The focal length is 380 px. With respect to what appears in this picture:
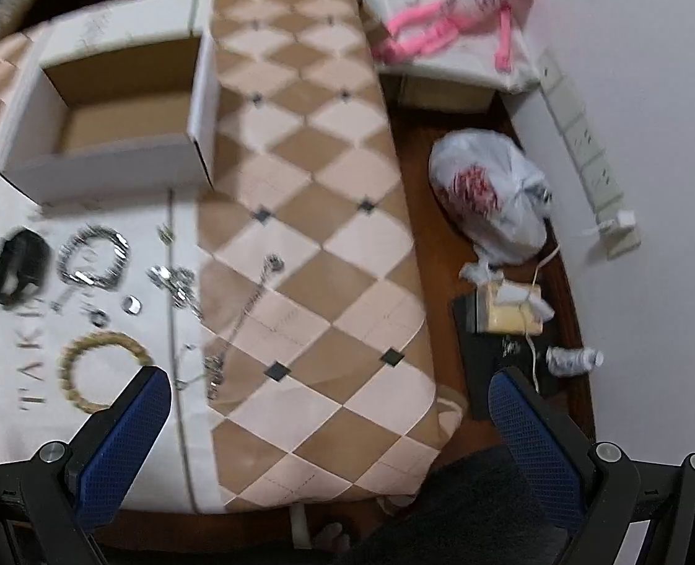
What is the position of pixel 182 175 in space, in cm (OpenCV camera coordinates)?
(-12.7, -8.1, 26.7)

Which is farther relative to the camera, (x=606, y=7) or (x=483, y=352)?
(x=483, y=352)

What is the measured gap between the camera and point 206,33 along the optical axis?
24.9cm

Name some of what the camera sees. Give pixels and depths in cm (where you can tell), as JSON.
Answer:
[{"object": "wooden bead bracelet", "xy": [75, 373]}, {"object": "silver chain bracelet", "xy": [94, 258]}, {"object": "plastic bag", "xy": [493, 199], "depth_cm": 63.3}, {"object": "dark fuzzy seat", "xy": [425, 552]}, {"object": "pink plush toy", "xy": [456, 17], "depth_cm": 68.4}, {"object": "black wristband", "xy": [17, 267], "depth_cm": 22.2}]

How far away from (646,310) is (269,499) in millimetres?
656

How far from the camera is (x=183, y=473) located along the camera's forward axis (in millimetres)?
238

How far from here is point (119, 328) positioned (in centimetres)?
25.5

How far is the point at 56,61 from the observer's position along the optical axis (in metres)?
0.228

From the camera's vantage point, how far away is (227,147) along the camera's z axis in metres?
0.304

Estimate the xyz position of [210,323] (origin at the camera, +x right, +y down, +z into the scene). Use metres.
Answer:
(-0.100, 0.031, 0.268)

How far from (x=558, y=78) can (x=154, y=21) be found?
72.7 cm

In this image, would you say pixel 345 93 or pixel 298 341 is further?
pixel 345 93

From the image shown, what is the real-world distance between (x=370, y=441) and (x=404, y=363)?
6.3cm

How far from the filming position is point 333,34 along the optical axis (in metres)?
0.354

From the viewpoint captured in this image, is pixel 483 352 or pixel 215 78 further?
pixel 483 352

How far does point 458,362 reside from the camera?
0.748 metres

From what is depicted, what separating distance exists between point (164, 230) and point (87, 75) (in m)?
0.182

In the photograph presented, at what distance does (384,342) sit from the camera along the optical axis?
282 millimetres
